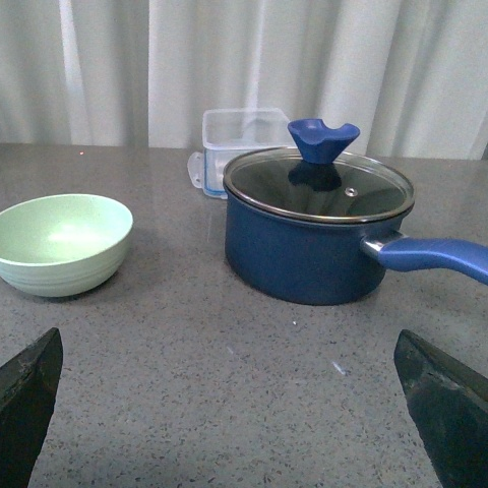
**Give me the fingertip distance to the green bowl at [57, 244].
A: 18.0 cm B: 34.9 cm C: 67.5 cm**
B: 34.9 cm

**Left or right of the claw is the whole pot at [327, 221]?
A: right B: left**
A: right

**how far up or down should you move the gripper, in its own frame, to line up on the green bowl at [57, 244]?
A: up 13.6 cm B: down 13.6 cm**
B: down 13.6 cm

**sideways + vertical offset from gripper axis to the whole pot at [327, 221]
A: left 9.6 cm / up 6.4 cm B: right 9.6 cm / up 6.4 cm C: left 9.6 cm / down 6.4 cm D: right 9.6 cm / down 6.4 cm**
D: right 9.6 cm / down 6.4 cm

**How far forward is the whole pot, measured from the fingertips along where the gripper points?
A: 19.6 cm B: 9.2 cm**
A: 19.6 cm

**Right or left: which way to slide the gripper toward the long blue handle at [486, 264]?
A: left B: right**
B: right

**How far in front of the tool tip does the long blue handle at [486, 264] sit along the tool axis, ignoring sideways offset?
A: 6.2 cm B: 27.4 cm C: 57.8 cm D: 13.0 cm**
D: 13.0 cm

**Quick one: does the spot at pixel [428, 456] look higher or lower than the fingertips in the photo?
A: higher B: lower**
B: lower

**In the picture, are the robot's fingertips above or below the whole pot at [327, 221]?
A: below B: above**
A: below

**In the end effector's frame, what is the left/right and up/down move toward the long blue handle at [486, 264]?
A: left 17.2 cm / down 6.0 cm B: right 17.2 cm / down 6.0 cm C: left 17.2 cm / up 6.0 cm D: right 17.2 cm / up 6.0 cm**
B: right 17.2 cm / down 6.0 cm

